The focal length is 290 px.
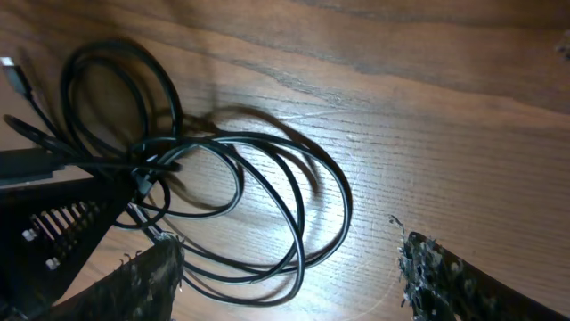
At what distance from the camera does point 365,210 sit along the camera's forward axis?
192mm

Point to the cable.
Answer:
[294, 205]

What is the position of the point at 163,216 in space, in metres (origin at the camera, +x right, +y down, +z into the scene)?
(-0.103, 0.050, 0.251)

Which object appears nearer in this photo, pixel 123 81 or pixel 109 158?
pixel 123 81

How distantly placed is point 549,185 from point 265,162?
0.161 m

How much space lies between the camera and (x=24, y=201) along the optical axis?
0.158 meters

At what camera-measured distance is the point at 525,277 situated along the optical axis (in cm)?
17.9

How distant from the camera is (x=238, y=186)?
21.0cm

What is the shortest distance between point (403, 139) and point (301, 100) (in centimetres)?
6.2

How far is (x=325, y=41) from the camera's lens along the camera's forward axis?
0.503 ft

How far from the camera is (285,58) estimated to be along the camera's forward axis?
0.536ft

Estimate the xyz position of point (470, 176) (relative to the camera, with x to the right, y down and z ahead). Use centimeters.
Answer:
(10.7, 1.0, 16.2)

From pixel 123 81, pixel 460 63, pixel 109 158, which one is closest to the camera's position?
pixel 460 63

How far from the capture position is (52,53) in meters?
0.211

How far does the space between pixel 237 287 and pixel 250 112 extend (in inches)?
6.85

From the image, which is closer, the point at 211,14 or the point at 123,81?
the point at 211,14

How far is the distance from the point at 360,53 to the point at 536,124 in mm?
93

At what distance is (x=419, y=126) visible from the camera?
0.158m
